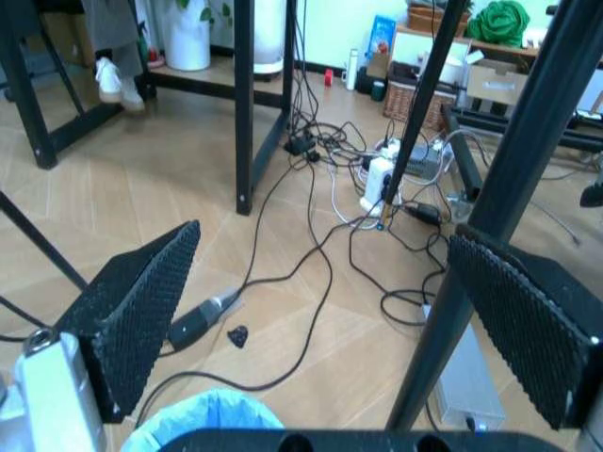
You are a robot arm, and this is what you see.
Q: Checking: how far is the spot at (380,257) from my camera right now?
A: around 109.3 centimeters
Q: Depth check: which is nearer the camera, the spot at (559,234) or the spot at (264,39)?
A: the spot at (559,234)
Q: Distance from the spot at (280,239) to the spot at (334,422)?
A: around 53.5 centimeters
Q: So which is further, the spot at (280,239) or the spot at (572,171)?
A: the spot at (572,171)
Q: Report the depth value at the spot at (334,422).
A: around 69.3 centimeters
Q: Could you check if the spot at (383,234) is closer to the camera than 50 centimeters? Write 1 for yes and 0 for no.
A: 0
